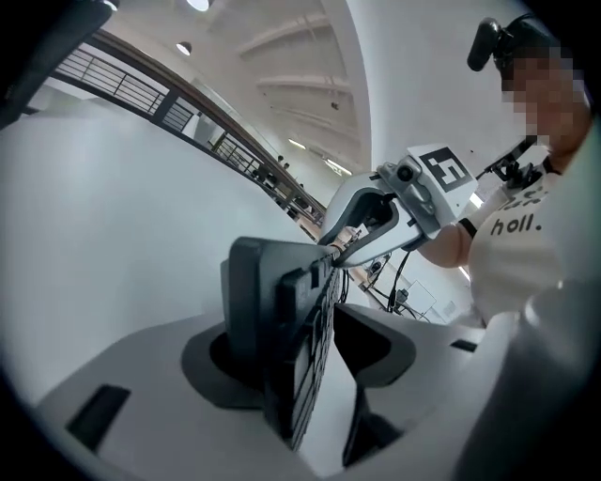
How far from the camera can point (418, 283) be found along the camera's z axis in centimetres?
325.6

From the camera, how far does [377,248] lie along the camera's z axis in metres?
0.12

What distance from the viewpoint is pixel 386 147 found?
70.85 inches

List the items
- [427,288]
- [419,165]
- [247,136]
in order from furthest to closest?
[427,288], [247,136], [419,165]

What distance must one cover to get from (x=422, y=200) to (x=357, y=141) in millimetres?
4122

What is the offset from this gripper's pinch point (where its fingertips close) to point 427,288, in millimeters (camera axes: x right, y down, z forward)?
(3684, 1456, 2989)

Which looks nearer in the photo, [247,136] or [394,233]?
[394,233]

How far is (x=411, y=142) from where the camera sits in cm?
202.8

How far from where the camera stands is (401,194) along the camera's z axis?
0.13 meters

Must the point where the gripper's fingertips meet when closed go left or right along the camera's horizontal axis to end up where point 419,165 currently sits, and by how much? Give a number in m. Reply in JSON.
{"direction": "right", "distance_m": 0.121}

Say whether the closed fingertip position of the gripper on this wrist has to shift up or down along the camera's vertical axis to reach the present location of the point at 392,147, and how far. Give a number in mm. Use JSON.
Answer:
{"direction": "up", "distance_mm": 1561}

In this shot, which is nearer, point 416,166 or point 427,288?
point 416,166

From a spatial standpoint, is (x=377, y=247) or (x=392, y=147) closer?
(x=377, y=247)

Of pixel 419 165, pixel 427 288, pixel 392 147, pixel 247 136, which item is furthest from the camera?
pixel 427 288

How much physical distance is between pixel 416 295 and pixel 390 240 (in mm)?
4807

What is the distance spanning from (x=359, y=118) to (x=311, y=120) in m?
3.37

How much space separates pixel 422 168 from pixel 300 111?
524.4cm

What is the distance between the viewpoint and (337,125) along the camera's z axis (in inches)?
125.28

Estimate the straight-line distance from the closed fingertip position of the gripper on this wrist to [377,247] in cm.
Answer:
7.9

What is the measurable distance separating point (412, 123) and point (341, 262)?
3141 millimetres

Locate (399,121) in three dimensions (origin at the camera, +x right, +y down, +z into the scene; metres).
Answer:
(1.456, -1.659, 1.453)

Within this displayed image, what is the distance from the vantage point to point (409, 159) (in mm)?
119

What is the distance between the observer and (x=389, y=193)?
0.447ft

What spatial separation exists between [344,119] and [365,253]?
13.483 ft

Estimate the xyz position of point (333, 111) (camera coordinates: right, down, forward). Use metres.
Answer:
(0.872, -3.107, 2.797)

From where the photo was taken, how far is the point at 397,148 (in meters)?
2.08

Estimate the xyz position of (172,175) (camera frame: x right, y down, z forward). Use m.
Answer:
(-0.255, -0.123, 0.217)
